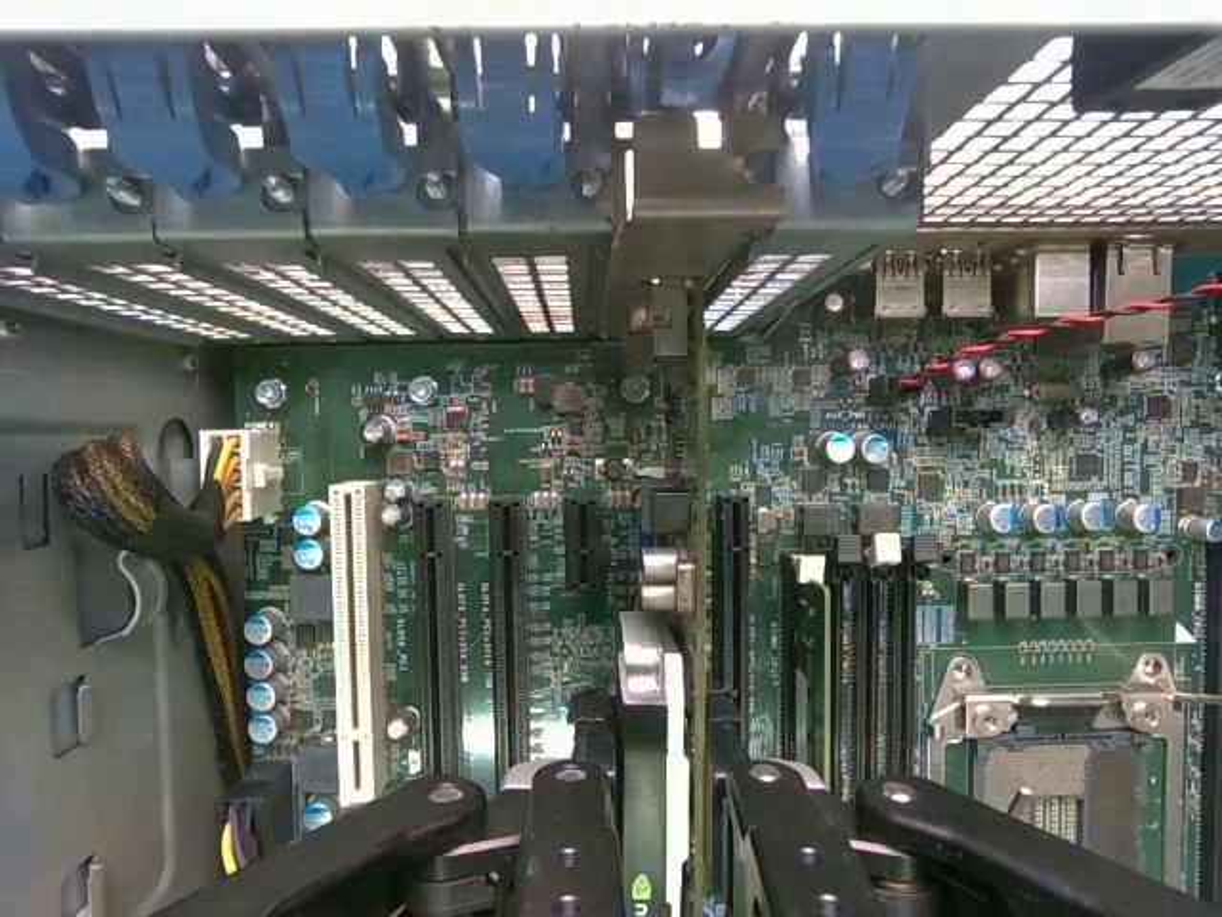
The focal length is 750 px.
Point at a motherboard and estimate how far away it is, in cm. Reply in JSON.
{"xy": [957, 562], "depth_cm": 21.4}
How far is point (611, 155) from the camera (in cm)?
9.9
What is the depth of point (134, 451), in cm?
14.6
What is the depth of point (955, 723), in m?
0.214
